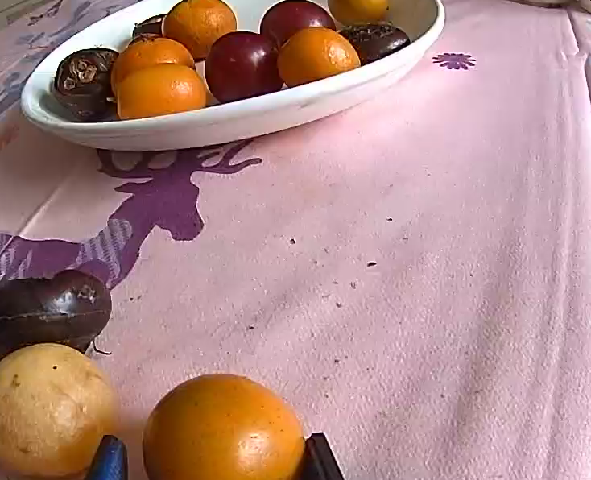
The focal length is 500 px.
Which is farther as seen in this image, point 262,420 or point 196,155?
point 196,155

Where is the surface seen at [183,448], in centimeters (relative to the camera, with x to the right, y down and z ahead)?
(-2.3, 4.4, 9.7)

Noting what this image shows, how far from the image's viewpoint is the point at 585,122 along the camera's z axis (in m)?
0.213

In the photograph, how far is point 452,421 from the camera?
0.123 m

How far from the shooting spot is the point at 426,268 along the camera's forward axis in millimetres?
164

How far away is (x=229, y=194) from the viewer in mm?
208

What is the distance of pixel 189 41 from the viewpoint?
0.939 ft

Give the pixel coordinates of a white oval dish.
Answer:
[423, 25]

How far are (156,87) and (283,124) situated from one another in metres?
0.058

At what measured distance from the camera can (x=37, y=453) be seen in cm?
11.0

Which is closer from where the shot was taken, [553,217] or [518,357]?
[518,357]

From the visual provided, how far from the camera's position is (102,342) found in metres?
0.162

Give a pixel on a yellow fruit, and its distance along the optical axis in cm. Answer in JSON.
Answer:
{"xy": [46, 409], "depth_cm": 11.3}

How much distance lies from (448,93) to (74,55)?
0.205 metres

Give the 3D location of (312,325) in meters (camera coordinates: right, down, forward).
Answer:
(0.006, 0.027, 0.154)

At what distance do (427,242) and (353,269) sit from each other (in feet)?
0.095

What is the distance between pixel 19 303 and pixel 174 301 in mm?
55

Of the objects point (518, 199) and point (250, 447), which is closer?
point (250, 447)

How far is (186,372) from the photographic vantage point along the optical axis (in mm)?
148
